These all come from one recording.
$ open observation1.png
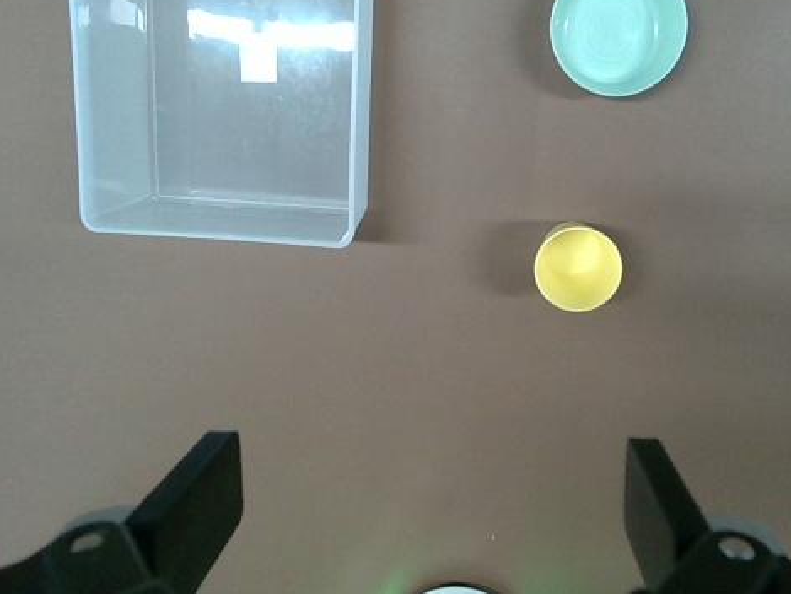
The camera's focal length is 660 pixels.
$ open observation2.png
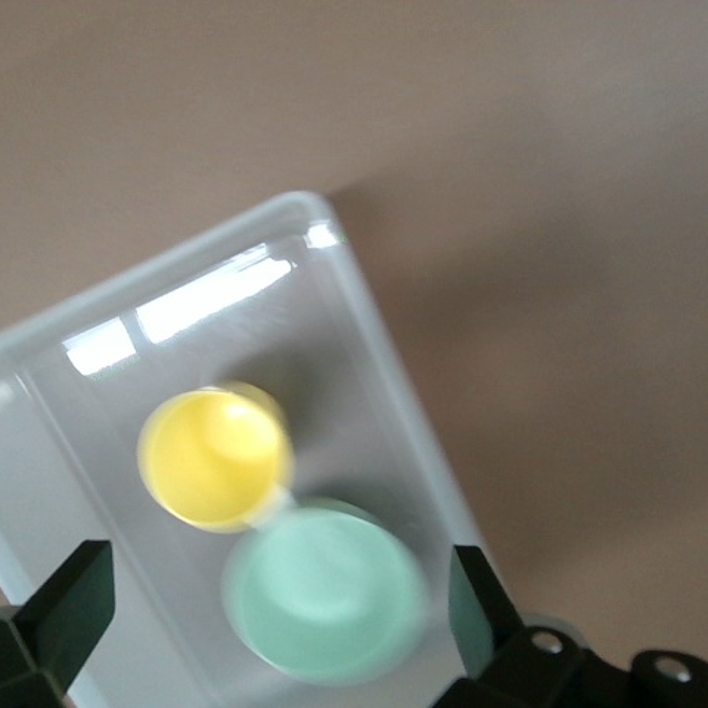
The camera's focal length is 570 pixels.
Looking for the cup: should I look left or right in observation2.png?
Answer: left
